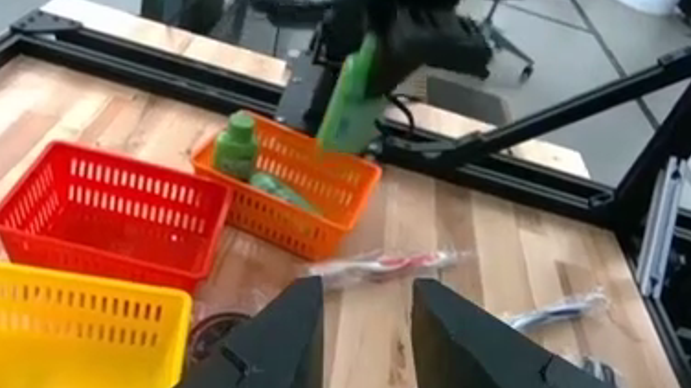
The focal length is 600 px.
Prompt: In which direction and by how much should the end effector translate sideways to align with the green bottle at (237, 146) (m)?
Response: left: 0.075m

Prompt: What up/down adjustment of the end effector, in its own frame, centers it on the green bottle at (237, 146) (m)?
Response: down: 0.065m

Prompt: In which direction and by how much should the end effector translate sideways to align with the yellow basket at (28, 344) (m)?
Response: left: 0.199m

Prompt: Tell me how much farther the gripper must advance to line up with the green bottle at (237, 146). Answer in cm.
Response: about 39.5cm

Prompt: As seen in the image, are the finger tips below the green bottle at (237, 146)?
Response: yes

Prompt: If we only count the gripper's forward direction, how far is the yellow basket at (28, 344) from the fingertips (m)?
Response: about 0.241m

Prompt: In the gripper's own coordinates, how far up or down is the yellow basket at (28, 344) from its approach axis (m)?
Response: down: 0.162m

